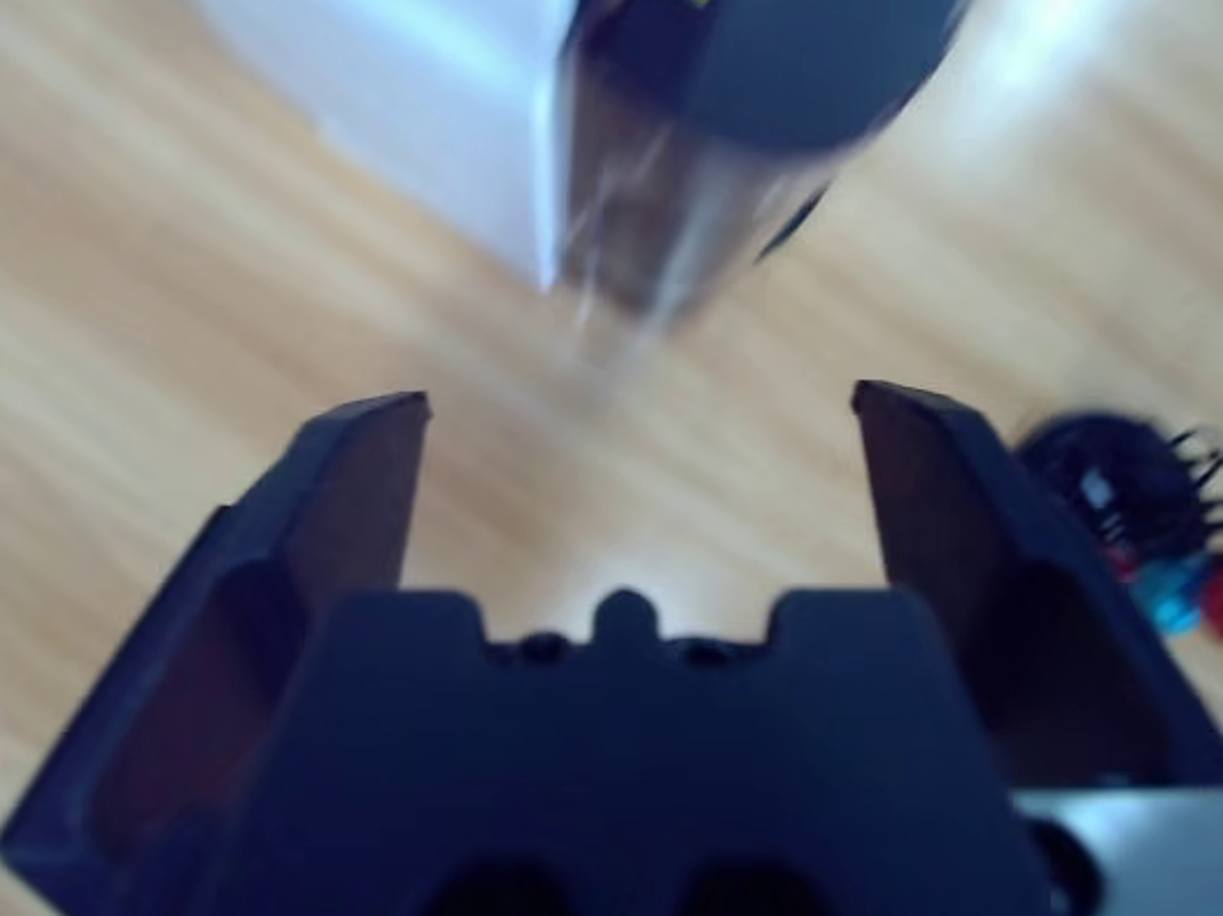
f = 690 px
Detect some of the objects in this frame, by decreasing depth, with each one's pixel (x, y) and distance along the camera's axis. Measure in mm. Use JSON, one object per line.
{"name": "black round object", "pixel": [1117, 474], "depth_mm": 327}
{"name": "blue shiny object", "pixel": [1168, 590], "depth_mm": 263}

